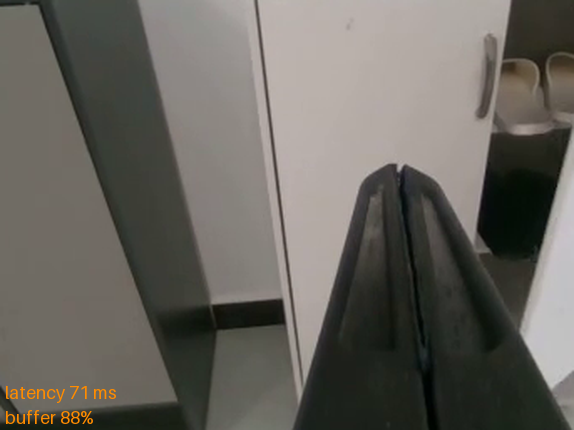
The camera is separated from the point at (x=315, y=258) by 64.1 centimetres.
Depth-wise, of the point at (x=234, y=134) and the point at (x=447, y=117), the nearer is the point at (x=447, y=117).
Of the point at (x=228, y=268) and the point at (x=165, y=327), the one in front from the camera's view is the point at (x=165, y=327).
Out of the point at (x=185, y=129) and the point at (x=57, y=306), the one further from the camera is the point at (x=185, y=129).
